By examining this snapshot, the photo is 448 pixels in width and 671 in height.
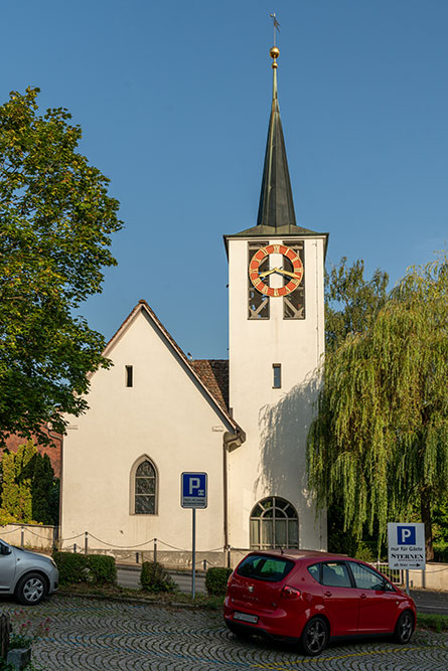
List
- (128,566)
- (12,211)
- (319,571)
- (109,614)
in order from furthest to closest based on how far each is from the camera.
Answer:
(128,566)
(12,211)
(109,614)
(319,571)

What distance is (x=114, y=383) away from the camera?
25.4 m

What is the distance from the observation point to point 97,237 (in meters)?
17.9

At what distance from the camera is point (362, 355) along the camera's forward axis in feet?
76.1

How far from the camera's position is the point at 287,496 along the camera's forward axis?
25.5m

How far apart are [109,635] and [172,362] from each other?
1455cm

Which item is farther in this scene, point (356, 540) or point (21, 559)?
point (356, 540)

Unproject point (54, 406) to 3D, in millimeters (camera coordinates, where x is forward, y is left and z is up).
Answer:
(17469, 4087, -1727)

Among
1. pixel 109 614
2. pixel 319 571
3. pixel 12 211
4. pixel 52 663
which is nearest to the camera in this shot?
pixel 52 663

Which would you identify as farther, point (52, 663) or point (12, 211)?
point (12, 211)

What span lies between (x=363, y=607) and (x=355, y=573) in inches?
19.8

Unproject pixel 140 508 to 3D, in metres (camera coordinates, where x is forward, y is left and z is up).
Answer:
(24.78, 2.86, -5.94)

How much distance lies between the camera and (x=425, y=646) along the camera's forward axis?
38.3 feet

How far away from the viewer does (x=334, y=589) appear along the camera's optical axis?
35.2 feet

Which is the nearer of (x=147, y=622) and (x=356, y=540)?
(x=147, y=622)

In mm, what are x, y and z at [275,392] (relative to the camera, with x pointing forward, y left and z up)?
(26406, -1876, -2096)

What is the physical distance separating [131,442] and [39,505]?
764 cm

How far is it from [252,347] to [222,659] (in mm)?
17469

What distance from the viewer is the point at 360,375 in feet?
74.5

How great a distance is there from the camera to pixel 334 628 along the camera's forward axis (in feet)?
34.7

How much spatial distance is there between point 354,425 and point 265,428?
13.7 feet

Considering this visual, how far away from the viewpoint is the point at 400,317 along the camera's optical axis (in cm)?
2281

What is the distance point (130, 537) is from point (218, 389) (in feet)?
20.8
